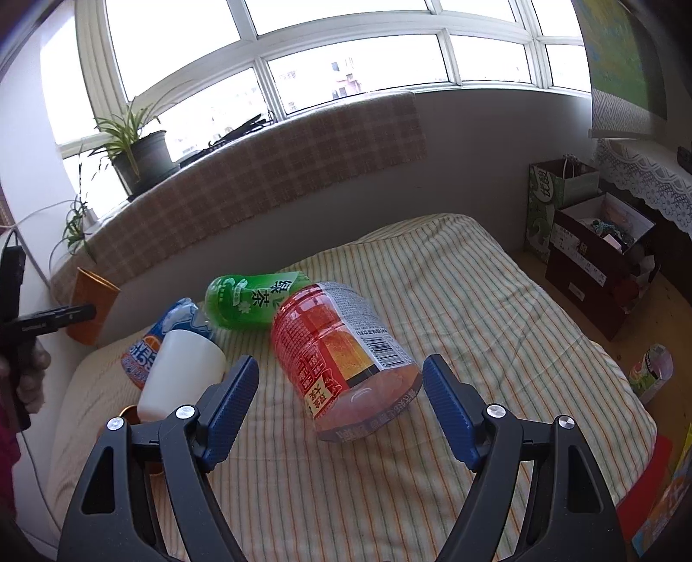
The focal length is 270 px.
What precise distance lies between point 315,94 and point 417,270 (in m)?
1.06

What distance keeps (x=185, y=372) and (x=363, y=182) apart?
1.285 feet

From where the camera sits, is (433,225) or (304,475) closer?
(304,475)

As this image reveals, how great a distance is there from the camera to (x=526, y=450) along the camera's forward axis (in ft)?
0.18

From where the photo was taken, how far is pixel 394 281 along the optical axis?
283 mm

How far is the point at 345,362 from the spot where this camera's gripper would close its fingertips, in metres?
0.01

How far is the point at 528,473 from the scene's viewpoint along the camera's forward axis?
111 millimetres

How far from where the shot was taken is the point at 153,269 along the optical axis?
1.426 feet

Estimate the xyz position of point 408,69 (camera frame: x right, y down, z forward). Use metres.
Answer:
(0.318, -1.023, 0.910)

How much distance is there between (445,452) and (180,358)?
227 mm

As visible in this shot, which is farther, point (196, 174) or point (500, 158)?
point (500, 158)

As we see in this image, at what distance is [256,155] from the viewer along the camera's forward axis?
37.2cm

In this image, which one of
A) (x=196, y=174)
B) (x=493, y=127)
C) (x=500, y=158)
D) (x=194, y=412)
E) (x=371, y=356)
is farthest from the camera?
(x=500, y=158)

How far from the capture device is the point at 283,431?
0.19 meters

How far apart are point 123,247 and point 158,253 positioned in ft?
0.28

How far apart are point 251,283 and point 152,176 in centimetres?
41.3

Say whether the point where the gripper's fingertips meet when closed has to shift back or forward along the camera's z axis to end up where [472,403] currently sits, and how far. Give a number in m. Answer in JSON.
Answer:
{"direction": "back", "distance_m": 0.054}

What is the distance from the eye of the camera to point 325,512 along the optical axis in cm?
13.6

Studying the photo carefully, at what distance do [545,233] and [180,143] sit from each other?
140.0 cm

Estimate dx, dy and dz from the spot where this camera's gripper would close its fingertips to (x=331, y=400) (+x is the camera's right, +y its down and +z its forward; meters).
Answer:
(-0.006, 0.023, 0.002)

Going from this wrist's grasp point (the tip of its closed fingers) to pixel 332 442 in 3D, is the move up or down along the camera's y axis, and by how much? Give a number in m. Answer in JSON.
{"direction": "down", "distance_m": 0.081}

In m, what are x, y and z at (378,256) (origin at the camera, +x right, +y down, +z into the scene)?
(0.046, -0.039, 0.326)

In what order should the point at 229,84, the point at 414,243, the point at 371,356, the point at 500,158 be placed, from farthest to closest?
the point at 229,84 > the point at 500,158 > the point at 414,243 > the point at 371,356

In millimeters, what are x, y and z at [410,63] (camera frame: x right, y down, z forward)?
(324, -1054, 889)

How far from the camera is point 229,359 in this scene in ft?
0.91

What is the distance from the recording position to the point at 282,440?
0.19 metres

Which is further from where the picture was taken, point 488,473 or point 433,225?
point 433,225
